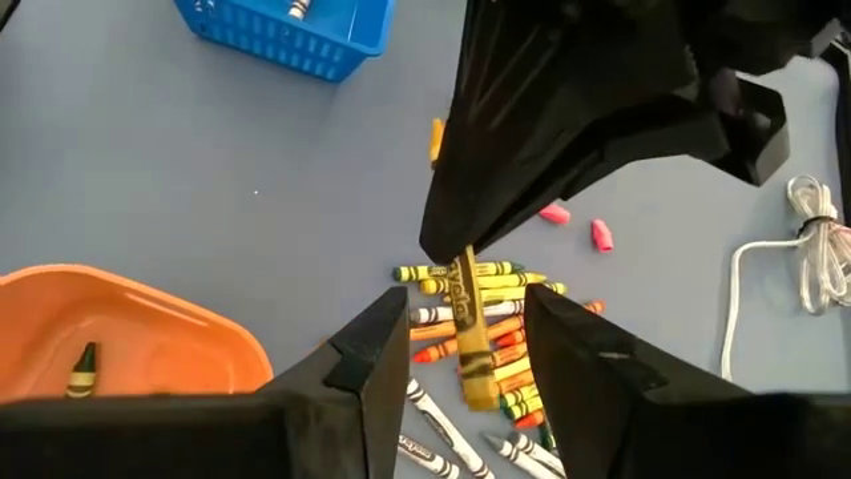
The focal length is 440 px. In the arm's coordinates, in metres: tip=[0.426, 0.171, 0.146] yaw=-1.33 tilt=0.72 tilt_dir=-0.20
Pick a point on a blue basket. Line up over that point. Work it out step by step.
Blue basket: at (321, 45)
Where the gripper would land: (453, 315)
Gap right in the image ≈ -0.034 m
Gap up in the image ≈ 0.145 m
Image right, in the arm's axes = (cos(yaw), sin(yaw)) = (cos(-1.33), sin(-1.33)) = (0.238, -0.971)
Image up, in the arm's axes = (-sin(yaw), cos(yaw)) = (0.971, 0.238)
Move = gap right × image right + gap up × image up = -0.034 × (0.238, -0.971) + 0.145 × (0.971, 0.238) = (0.133, 0.068) m
Goal = tip + move = (0.426, 0.171) + (0.133, 0.068) = (0.559, 0.239) m
Length of the move = √(0.133² + 0.068²) = 0.149 m
Lined up before moving (within 0.02 m)? 0.149 ≥ 0.02, so no
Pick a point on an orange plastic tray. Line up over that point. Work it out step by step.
Orange plastic tray: at (176, 350)
Where the gripper would land: (453, 315)
Gap right in the image ≈ -0.087 m
Gap up in the image ≈ -0.009 m
Image right, in the arm's axes = (cos(yaw), sin(yaw)) = (cos(-1.33), sin(-1.33)) = (0.238, -0.971)
Image up, in the arm's axes = (-sin(yaw), cos(yaw)) = (0.971, 0.238)
Move = gap right × image right + gap up × image up = -0.087 × (0.238, -0.971) + (-0.009) × (0.971, 0.238) = (-0.029, 0.082) m
Goal = tip + move = (0.426, 0.171) + (-0.029, 0.082) = (0.397, 0.253) m
Length of the move = √((-0.029)² + 0.082²) = 0.087 m
Lined up before moving (within 0.02 m)? 0.087 ≥ 0.02, so no
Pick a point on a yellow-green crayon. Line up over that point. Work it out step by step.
Yellow-green crayon: at (84, 373)
Where the gripper would land: (453, 315)
Gap right in the image ≈ -0.120 m
Gap up in the image ≈ -0.018 m
Image right, in the arm's axes = (cos(yaw), sin(yaw)) = (cos(-1.33), sin(-1.33)) = (0.238, -0.971)
Image up, in the arm's axes = (-sin(yaw), cos(yaw)) = (0.971, 0.238)
Move = gap right × image right + gap up × image up = -0.120 × (0.238, -0.971) + (-0.018) × (0.971, 0.238) = (-0.046, 0.112) m
Goal = tip + move = (0.426, 0.171) + (-0.046, 0.112) = (0.380, 0.283) m
Length of the move = √((-0.046)² + 0.112²) = 0.121 m
Lined up before moving (within 0.02 m)? 0.121 ≥ 0.02, so no
